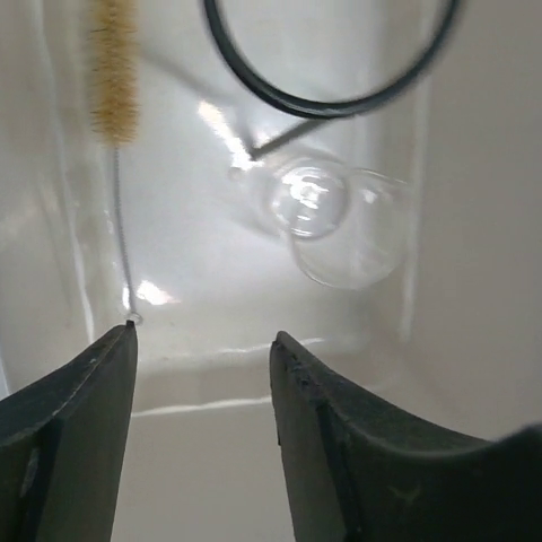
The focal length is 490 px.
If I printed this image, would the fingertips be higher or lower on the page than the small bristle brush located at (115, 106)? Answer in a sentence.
In the image, the fingertips appear lower than the small bristle brush located at (115, 106).
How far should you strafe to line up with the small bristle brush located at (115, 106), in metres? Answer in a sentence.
The side-to-side move that centers the gripper on the small bristle brush located at (115, 106) is 0.047 m left.
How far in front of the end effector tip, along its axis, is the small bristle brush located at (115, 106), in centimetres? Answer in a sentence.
Along the gripper's pointing direction, the small bristle brush located at (115, 106) lies ahead of the fingertips by 15.5 cm.
